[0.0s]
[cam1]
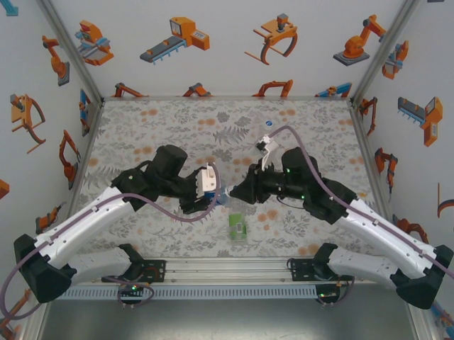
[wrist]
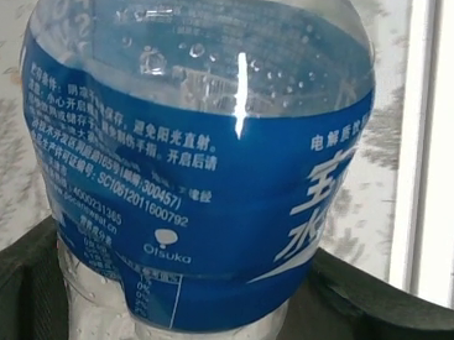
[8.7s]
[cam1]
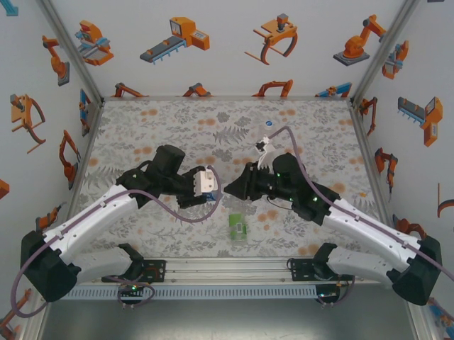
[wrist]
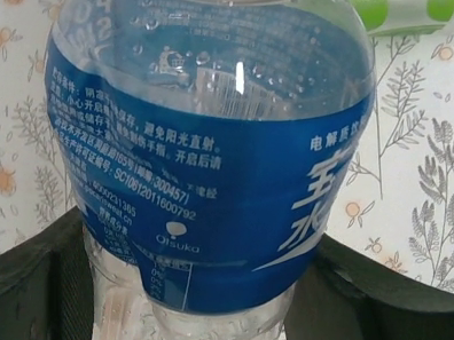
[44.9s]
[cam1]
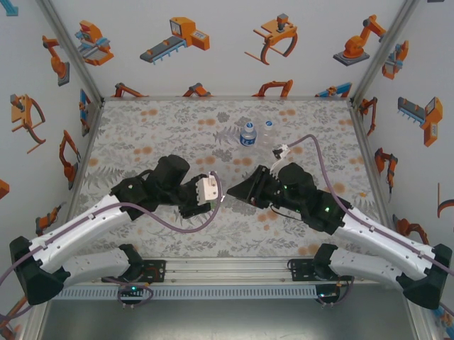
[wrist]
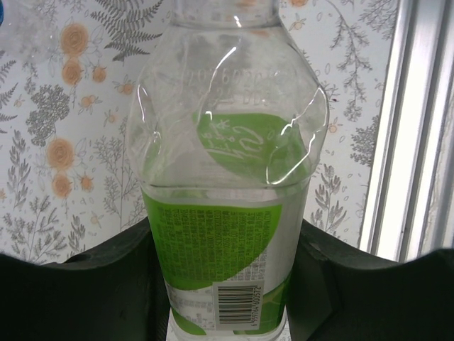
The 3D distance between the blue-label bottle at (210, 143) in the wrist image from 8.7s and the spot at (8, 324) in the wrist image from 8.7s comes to 4.5 centimeters.
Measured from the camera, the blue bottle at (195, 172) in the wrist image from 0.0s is 6.6 centimeters away.
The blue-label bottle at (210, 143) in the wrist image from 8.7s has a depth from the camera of 6.5 centimeters.
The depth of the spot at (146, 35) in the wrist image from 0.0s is 6.8 centimeters.
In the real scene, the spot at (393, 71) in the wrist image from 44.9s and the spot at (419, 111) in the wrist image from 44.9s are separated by 4.8 centimeters, point to point.
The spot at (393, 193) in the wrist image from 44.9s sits 29.2 centimeters from the camera.
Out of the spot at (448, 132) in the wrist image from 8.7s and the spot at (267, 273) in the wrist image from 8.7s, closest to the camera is the spot at (267, 273) in the wrist image from 8.7s.
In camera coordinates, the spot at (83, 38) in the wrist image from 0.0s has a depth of 7.0 centimeters.
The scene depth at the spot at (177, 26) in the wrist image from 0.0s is 6.9 centimeters.
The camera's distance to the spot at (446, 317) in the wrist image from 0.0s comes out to 7.5 centimeters.
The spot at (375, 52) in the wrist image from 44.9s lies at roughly 28.7 centimeters from the camera.
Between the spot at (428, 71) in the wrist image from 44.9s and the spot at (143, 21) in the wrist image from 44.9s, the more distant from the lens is the spot at (143, 21) in the wrist image from 44.9s.
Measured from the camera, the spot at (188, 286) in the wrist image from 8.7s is 8.6 centimeters away.
